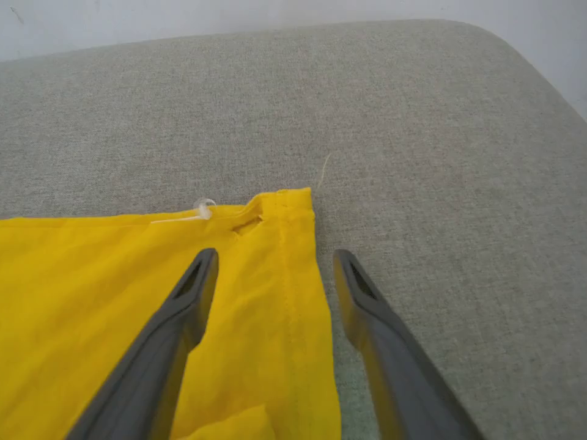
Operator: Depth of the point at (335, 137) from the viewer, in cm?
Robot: 20 cm.
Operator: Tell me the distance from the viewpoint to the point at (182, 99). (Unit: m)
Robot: 0.22 m.
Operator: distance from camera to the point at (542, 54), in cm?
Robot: 49 cm.
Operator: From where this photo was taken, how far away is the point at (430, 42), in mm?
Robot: 283 mm.
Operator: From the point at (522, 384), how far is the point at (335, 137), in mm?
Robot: 160 mm.
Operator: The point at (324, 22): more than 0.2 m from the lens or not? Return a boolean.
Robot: True
